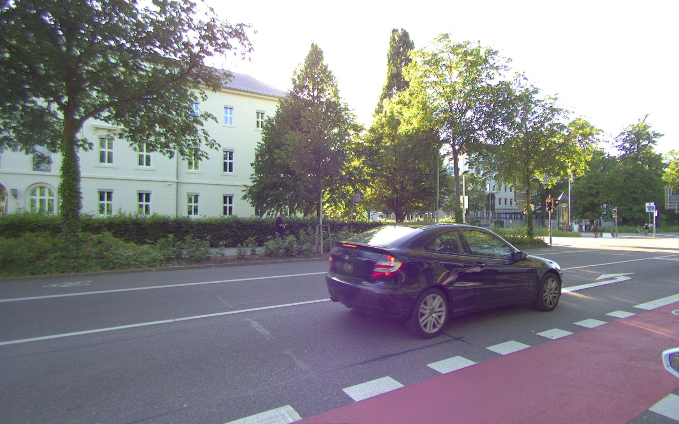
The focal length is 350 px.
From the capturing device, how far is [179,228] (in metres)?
16.8

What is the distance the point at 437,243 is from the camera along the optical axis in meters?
4.76

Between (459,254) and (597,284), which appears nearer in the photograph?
(459,254)

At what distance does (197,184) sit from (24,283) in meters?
24.2

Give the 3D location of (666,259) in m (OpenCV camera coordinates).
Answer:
(11.55, 1.53, 12.40)

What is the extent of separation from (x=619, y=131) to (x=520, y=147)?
154 feet

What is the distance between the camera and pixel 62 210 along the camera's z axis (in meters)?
10.2

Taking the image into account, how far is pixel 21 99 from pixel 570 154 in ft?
85.9

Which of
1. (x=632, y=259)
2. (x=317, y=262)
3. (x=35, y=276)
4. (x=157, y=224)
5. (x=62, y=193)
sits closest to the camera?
(x=317, y=262)

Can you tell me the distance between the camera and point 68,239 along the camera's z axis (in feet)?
34.1

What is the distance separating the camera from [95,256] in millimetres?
10450

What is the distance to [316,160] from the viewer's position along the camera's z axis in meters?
14.0

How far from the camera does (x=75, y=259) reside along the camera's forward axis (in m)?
10.1

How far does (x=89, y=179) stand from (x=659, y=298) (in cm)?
3290

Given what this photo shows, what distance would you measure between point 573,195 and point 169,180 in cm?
5828

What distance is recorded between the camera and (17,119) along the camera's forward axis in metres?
10.5

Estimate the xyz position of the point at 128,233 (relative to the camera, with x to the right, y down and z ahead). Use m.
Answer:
(-9.54, 0.79, 15.59)

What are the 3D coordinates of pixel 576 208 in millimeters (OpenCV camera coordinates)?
(37171, -915, 55073)

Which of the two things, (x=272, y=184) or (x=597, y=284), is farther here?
(x=272, y=184)

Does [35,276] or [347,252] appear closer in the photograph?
[347,252]

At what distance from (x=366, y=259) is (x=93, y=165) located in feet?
100

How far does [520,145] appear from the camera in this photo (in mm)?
21482

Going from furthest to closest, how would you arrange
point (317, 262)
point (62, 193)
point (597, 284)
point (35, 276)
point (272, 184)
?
point (272, 184) > point (62, 193) > point (35, 276) > point (597, 284) > point (317, 262)
